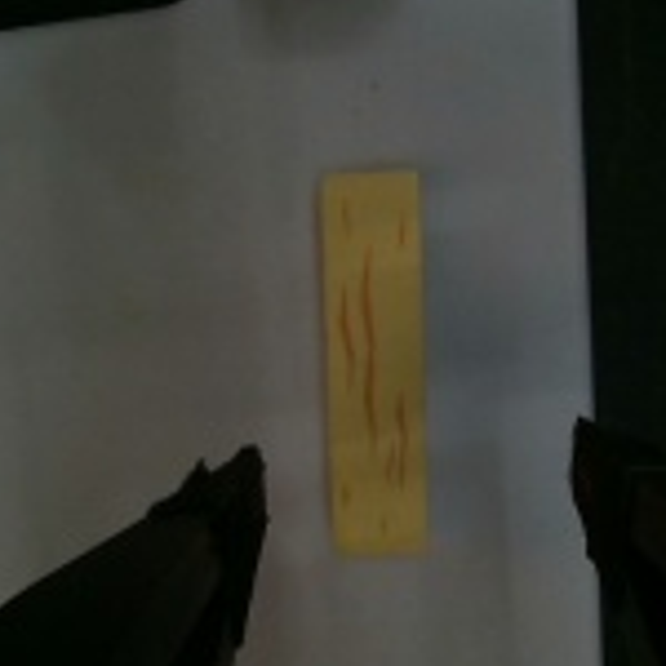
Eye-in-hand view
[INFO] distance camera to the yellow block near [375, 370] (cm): 20
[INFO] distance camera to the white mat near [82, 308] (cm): 21
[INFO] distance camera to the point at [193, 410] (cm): 21
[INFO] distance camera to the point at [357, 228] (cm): 20
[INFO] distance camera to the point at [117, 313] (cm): 21
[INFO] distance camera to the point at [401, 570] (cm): 21
